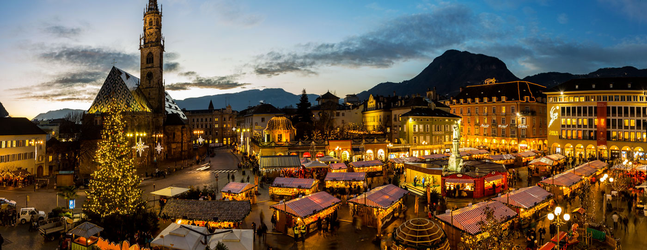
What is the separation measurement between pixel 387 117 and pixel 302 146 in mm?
24750

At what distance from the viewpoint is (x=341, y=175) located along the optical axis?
27.3m

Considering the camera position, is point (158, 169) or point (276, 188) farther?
point (158, 169)

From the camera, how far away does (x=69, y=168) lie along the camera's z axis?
1647 inches

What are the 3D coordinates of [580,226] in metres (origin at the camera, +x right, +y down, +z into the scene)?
(13.45, 5.30, 17.38)

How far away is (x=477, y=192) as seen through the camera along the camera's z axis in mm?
24656

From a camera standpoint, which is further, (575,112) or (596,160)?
(575,112)

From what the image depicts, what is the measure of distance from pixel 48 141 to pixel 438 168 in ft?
155

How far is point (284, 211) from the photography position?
56.9ft

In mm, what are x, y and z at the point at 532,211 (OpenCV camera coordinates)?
(11900, 4942, 18953)

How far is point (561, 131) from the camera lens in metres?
53.6

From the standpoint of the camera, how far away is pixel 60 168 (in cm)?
4266

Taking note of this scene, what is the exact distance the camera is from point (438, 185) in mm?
27219

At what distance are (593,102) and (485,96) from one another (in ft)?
53.1

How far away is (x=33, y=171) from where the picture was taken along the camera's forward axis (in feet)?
124

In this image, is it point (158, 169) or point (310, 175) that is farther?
point (158, 169)

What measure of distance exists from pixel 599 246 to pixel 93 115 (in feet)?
201

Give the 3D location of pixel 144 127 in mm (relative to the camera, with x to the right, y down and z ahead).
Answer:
(-30335, 432, 56438)

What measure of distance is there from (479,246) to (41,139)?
155 ft

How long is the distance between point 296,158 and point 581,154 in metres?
44.8

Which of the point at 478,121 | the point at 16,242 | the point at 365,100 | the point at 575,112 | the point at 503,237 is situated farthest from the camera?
the point at 365,100

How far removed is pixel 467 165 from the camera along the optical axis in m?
28.4

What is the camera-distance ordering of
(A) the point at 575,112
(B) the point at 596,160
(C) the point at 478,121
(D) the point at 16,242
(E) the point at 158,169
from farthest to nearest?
1. (C) the point at 478,121
2. (A) the point at 575,112
3. (E) the point at 158,169
4. (B) the point at 596,160
5. (D) the point at 16,242
